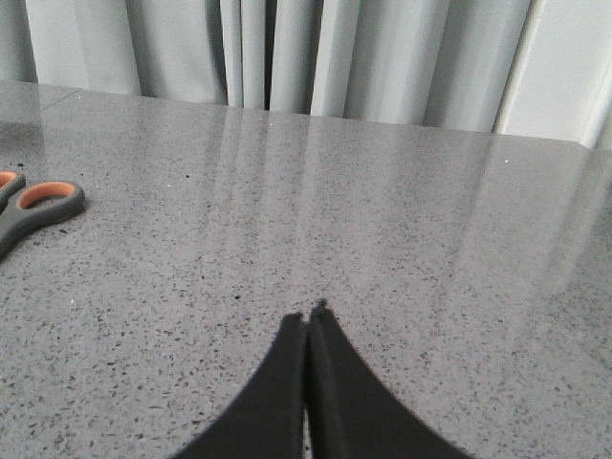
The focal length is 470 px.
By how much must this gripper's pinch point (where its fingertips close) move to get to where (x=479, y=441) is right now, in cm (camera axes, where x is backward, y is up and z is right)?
(-7.6, -5.9, 6.9)

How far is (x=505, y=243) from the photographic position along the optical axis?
0.358 meters

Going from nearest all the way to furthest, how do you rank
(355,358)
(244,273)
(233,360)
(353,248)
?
(355,358) → (233,360) → (244,273) → (353,248)

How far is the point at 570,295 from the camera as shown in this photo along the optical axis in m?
0.302

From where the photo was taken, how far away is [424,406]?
206 mm

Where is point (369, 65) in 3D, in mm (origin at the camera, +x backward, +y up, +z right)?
(-653, 214, 83)

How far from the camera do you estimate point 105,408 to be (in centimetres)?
18.6

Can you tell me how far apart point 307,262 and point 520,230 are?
191 mm

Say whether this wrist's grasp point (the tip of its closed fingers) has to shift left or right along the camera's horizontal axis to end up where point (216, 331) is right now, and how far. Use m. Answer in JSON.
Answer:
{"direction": "left", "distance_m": 0.047}

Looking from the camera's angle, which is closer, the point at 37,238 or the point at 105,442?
the point at 105,442

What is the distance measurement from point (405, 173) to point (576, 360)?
0.263 metres

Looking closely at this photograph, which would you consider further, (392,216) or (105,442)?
(392,216)

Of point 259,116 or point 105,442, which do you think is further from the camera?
point 259,116

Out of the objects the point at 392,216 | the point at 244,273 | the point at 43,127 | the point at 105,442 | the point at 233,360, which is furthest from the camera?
the point at 43,127

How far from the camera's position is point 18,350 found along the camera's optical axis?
0.207 m

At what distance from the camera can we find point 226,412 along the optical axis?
0.073 meters

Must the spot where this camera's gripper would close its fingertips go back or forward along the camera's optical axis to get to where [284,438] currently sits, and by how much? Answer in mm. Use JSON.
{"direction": "back", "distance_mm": 52}

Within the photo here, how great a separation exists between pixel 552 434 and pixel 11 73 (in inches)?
27.84

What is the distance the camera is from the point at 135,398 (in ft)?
0.630

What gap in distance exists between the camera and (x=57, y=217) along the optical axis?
0.307 metres

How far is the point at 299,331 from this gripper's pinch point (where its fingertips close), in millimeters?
19

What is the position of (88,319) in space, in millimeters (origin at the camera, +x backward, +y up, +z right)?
(-230, -49, -108)

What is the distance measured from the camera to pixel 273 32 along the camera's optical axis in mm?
638

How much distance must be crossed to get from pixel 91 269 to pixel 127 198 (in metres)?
0.097

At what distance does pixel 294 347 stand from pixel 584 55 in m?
0.666

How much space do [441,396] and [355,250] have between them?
0.419 feet

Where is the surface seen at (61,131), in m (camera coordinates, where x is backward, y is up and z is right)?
(-0.468, 0.087, -0.245)
